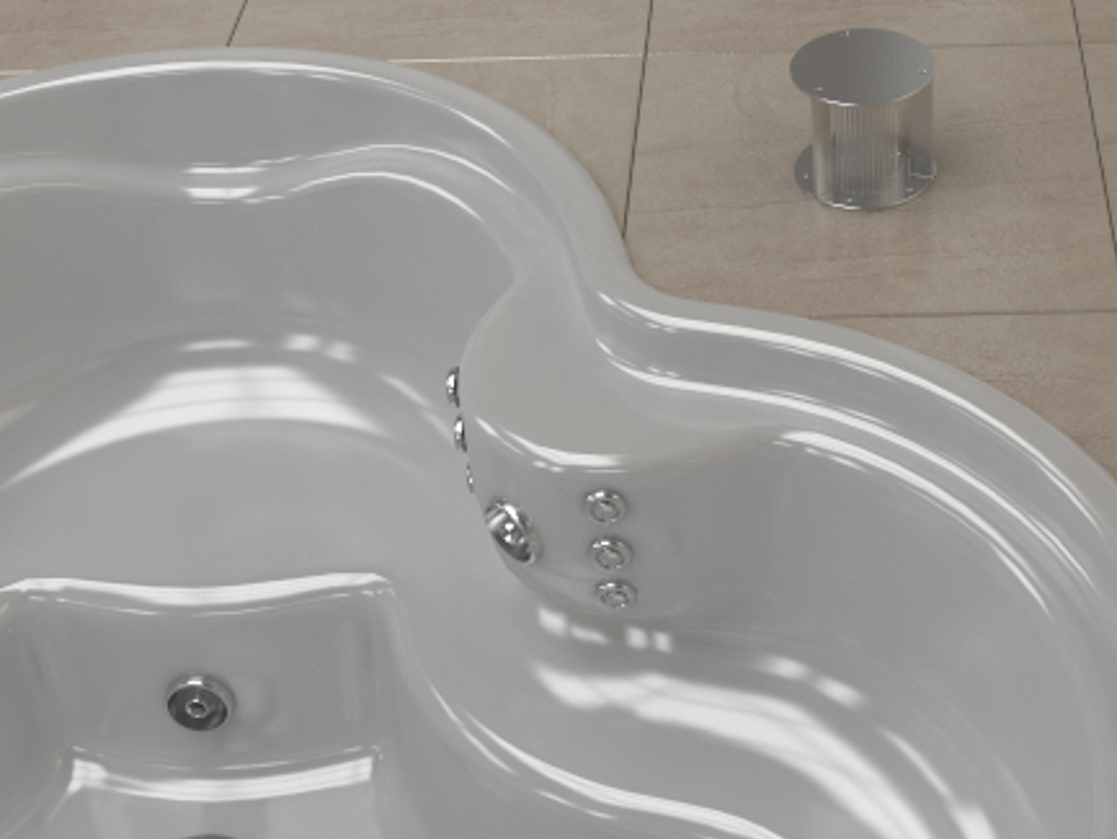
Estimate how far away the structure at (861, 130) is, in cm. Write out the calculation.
Edge pixels: (861, 28), (861, 210)
Physical size ≈ 19.0 cm
Size in pixels = 210 - 28 = 182 px
Focal length ≈ 2290 px
Depth = focal length * physical size / size in pixels = 2290 * 19.0 / 182 = 239.1 cm
